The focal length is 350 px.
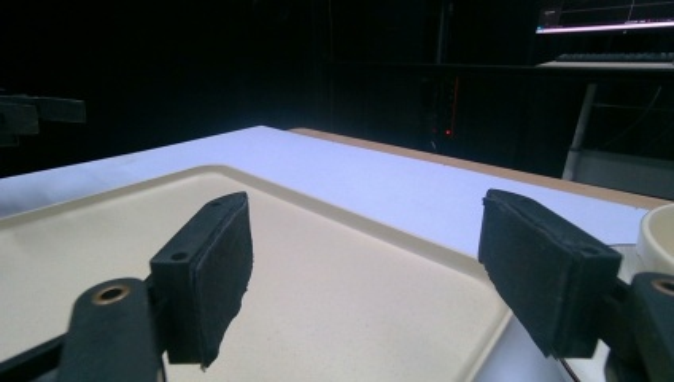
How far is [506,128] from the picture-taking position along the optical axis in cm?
164.1

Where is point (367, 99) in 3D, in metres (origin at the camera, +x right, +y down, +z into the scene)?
(0.153, -0.436, 1.625)

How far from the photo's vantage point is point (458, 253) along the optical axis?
0.24 metres

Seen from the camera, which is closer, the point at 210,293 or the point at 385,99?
the point at 210,293

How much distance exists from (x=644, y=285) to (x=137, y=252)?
0.30m

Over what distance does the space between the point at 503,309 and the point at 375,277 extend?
0.08 m

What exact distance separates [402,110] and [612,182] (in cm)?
89.4

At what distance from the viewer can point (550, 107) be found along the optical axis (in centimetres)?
148.6

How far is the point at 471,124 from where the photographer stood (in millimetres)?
1778

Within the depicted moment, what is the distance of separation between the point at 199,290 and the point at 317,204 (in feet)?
0.86

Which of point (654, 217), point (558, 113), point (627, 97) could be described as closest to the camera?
point (654, 217)

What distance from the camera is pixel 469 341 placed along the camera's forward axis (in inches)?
7.26

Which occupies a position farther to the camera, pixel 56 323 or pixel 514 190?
pixel 514 190

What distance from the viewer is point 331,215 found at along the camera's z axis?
31.6 cm

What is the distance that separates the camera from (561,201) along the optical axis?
34.7 cm

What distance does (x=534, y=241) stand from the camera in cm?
7.8

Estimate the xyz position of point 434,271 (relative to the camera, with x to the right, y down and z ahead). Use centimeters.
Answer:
(7.0, 5.6, 24.2)

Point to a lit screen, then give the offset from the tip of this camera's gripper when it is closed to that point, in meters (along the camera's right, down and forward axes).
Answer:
[604, 16], offset (0.977, -0.650, 1.142)
